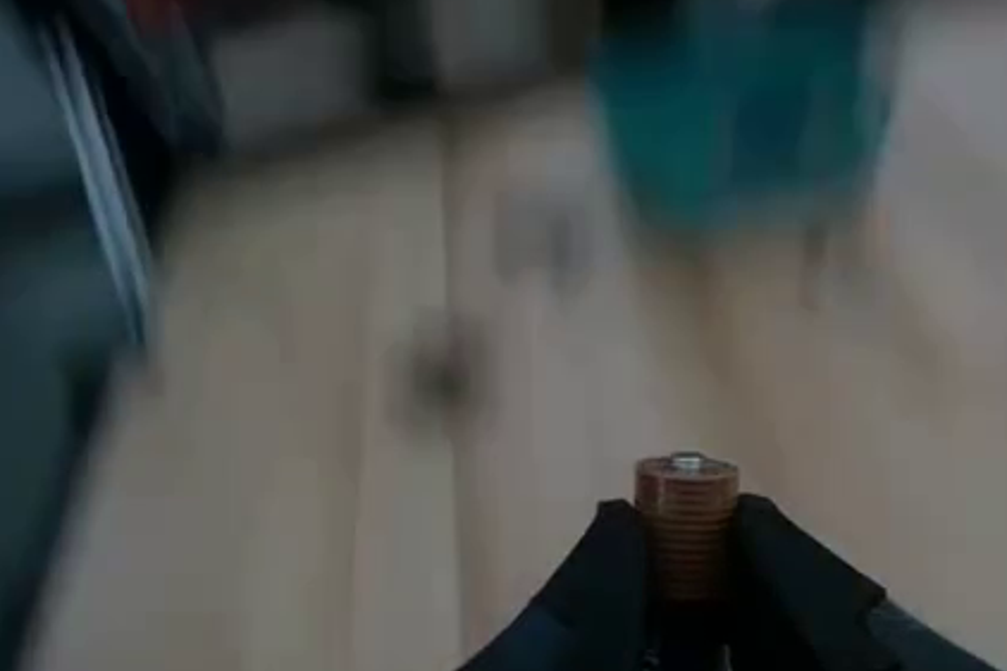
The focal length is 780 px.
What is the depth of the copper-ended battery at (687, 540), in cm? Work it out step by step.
Real size ≈ 1.8 cm
Edge pixels: (687, 452), (687, 600)
Apparent size = 600 − 452 = 148 px
Depth = focal length × real size ÷ apparent size = 780 × 1.8 ÷ 148 = 9.5 cm
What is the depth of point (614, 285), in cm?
41.2
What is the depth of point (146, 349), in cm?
45.6
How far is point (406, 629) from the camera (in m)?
0.307
